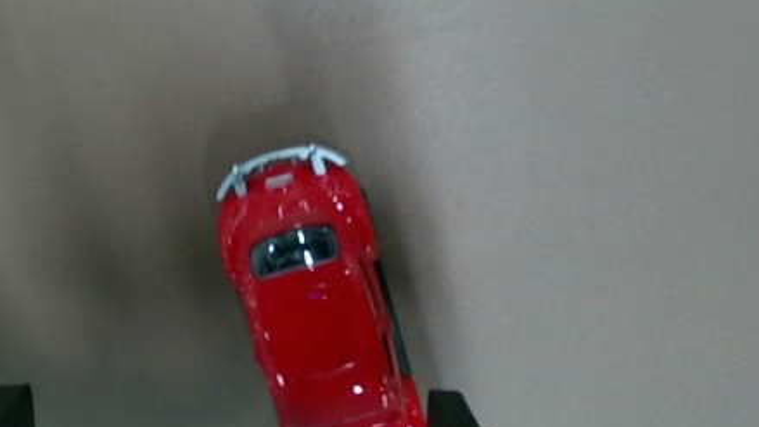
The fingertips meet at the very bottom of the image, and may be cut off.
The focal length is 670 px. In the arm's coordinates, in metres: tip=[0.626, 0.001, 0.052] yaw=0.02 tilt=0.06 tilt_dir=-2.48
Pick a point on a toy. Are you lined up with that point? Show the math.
Toy: at (298, 237)
Where the gripper would land: (254, 320)
Gap right in the picture ≈ 0.015 m
Gap up in the picture ≈ 0.038 m
Picture right, in the arm's axes = (cos(yaw), sin(yaw)) = (cos(0.02), sin(0.02)) = (1.000, 0.020)
Picture up, in the arm's axes = (-sin(yaw), cos(yaw)) = (-0.020, 1.000)
Move = gap right * picture right + gap up * picture up = 0.015 * (1.000, 0.020) + 0.038 * (-0.020, 1.000) = (0.014, 0.038) m
Goal = tip + move = (0.626, 0.001) + (0.014, 0.038) = (0.640, 0.039) m
Length of the move = sqrt(0.014^2 + 0.038^2) = 0.040 m
Lined up (within 0.02 m)? 0.040 >= 0.02, so no
